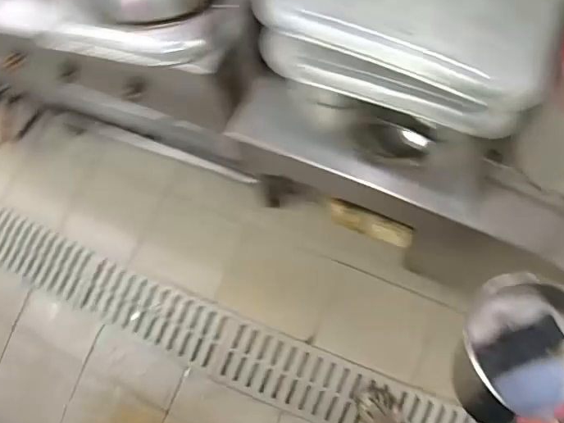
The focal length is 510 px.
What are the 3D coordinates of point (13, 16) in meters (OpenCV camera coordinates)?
(-0.521, -0.392, 0.834)

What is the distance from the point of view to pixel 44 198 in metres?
1.612

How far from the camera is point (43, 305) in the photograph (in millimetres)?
1510

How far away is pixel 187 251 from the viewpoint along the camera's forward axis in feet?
4.921

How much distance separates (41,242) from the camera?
157.9cm

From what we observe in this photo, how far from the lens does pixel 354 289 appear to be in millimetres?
1437

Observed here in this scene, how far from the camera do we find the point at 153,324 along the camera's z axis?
1.450 meters

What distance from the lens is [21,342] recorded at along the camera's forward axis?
4.856ft

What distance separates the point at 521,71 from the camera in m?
0.539

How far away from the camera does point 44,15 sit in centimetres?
80.8
